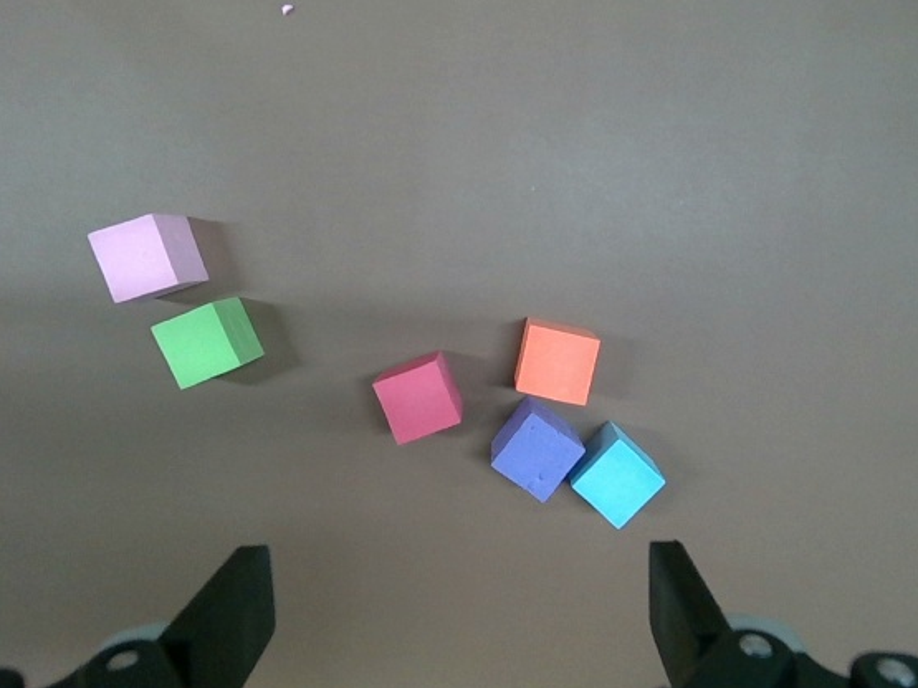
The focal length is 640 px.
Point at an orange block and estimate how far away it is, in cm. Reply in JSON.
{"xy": [558, 354], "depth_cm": 54.7}
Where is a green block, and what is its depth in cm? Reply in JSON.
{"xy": [209, 339], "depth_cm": 54.1}
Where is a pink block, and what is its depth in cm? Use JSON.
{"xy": [419, 392], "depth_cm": 55.2}
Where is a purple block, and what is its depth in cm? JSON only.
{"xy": [536, 447], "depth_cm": 55.4}
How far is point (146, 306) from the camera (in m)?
0.602
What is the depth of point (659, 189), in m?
0.586
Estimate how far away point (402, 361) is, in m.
0.611
